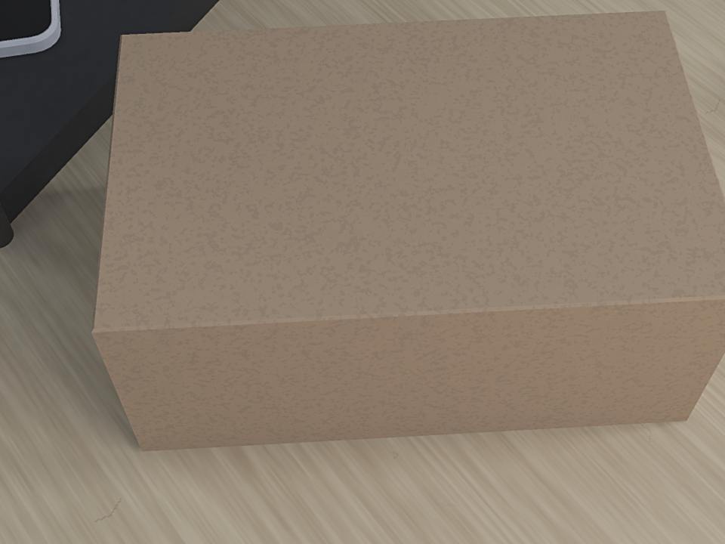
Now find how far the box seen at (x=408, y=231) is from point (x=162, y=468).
118 millimeters
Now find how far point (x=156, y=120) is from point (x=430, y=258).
98 millimeters
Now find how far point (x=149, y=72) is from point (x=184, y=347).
97 millimeters
